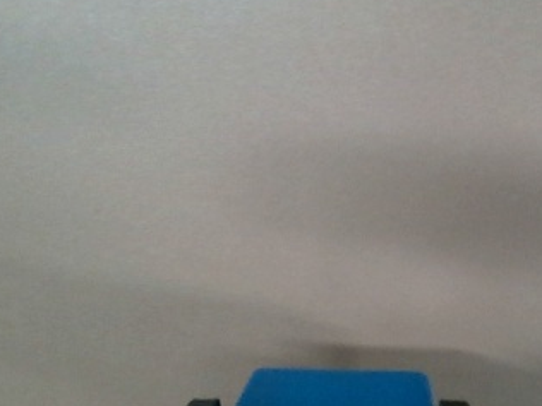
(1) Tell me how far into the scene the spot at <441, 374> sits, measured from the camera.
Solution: about 21.3 cm
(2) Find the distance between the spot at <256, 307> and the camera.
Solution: about 22.2 cm
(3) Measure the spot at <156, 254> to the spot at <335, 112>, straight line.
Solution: about 7.5 cm
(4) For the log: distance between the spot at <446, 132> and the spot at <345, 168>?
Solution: about 3.3 cm
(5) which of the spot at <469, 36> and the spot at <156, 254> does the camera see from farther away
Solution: the spot at <156, 254>
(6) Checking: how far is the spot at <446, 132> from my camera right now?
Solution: about 19.8 cm
